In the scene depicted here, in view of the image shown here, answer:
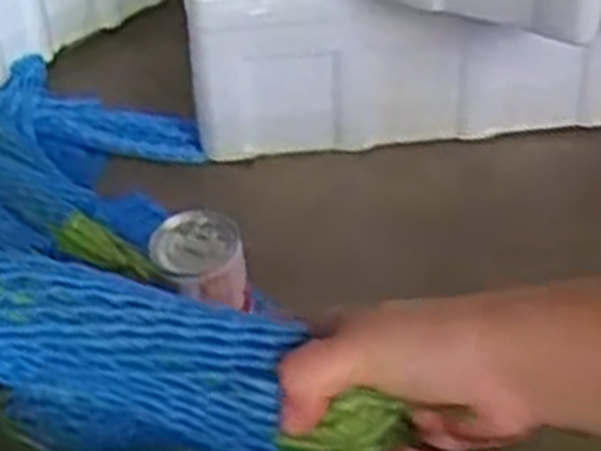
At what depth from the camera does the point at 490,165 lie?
1.132 metres

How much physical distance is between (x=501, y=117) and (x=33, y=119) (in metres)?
0.420

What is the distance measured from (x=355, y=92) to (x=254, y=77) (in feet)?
0.311

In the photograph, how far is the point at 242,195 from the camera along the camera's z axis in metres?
1.107

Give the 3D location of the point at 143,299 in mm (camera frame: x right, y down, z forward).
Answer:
(-68, 32, 530)

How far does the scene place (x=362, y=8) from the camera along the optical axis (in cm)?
99.2

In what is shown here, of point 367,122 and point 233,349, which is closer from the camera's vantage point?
point 233,349

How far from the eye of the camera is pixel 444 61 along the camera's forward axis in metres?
1.053

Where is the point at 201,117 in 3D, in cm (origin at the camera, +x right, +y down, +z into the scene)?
(-8.8, -9.6, 107.9)

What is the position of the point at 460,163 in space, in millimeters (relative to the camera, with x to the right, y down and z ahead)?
(147, -57, 1131)

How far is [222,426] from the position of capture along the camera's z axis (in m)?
0.516

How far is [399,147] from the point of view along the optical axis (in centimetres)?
111.7

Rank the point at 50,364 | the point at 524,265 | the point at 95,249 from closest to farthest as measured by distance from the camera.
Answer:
the point at 50,364
the point at 95,249
the point at 524,265

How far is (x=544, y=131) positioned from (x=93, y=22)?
17.88 inches

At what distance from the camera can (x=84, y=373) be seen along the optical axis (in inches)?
20.40

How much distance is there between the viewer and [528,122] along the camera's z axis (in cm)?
111.6

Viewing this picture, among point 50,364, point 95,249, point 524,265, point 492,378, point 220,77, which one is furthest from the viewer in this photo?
point 524,265

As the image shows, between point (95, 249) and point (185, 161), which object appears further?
point (185, 161)

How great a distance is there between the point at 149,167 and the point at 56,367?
562mm

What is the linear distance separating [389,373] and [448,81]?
0.631 m

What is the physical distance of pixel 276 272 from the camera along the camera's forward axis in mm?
1126

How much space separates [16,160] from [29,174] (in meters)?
0.026

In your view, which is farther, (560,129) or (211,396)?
(560,129)
